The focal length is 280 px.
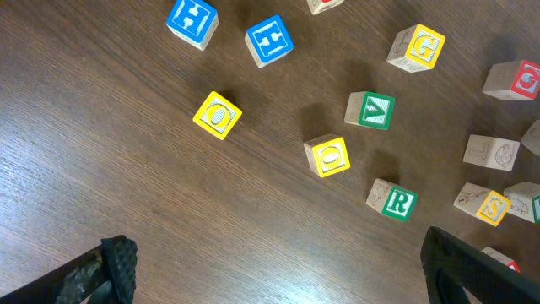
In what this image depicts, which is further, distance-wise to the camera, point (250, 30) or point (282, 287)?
point (282, 287)

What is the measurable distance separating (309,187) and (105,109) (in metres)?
0.20

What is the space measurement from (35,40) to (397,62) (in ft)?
1.05

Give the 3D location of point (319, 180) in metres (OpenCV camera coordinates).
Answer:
(0.051, 0.028, 0.282)

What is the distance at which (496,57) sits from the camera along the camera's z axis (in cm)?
28.6

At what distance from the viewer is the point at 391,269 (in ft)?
1.02

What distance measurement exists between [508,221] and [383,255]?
16.0cm

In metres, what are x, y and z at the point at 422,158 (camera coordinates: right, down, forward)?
(0.164, 0.006, 0.293)

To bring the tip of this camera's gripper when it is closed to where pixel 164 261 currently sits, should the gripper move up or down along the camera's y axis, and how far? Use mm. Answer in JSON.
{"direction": "down", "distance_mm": 76}

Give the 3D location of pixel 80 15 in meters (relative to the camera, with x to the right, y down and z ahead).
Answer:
(-0.160, -0.116, 0.229)

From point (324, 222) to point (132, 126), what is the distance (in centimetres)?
21.1

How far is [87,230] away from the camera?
0.26 m

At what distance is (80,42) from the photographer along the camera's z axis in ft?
0.76

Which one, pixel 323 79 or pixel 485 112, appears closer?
pixel 323 79

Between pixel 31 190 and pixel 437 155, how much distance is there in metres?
0.40

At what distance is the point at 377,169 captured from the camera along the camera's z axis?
288 millimetres

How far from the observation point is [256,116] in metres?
0.26

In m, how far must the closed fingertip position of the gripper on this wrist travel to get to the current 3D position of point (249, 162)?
0.18

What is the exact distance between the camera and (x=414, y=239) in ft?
1.01

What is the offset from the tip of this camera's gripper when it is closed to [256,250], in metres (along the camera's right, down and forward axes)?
(-0.013, 0.068, 0.191)

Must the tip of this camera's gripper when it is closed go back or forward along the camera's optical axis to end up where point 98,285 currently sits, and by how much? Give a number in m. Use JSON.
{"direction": "back", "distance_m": 0.020}

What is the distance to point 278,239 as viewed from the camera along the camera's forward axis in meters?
0.29

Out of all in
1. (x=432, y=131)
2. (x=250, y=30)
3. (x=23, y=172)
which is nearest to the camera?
(x=250, y=30)

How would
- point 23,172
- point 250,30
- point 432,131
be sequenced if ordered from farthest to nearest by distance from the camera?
point 432,131, point 23,172, point 250,30

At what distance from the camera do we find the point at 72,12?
0.23 m

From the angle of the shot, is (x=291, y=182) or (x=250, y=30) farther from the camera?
(x=291, y=182)

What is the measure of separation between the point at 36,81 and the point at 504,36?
45.2cm
